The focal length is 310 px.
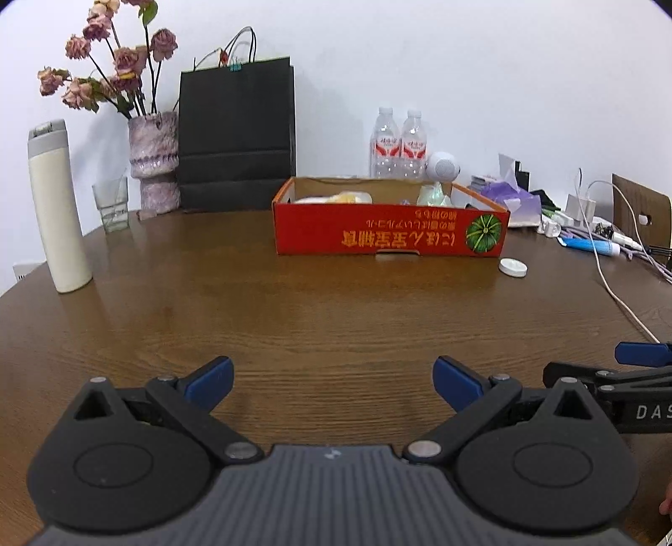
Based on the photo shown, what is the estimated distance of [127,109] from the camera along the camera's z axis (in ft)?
1.616

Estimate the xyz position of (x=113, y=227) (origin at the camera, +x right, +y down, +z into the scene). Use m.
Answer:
(-0.457, -0.111, 0.524)

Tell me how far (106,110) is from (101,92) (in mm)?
197

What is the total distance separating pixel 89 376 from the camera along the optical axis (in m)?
0.185

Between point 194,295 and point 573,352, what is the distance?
0.377m

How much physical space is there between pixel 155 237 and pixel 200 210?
15.8 cm

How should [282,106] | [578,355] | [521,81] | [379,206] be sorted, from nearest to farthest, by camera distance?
[578,355]
[379,206]
[282,106]
[521,81]

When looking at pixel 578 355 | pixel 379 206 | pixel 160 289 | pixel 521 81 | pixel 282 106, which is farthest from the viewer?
pixel 521 81

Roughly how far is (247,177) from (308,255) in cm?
29.9

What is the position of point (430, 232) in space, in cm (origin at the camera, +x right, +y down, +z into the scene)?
(12.2, -6.3, 38.6)

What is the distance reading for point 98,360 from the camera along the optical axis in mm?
203

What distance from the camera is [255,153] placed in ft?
1.875

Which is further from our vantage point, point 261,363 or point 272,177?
point 272,177

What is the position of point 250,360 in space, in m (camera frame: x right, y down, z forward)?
(-0.063, 0.058, 0.221)

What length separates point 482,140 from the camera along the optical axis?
670 mm

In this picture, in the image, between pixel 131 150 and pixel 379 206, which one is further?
pixel 131 150

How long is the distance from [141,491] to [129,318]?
0.278m

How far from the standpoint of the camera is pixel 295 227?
37.9 centimetres

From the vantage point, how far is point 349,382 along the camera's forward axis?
0.673 ft

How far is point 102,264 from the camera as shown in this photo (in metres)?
0.380

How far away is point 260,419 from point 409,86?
0.725 meters

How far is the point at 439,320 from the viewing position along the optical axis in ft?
0.886

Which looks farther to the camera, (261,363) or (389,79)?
(389,79)
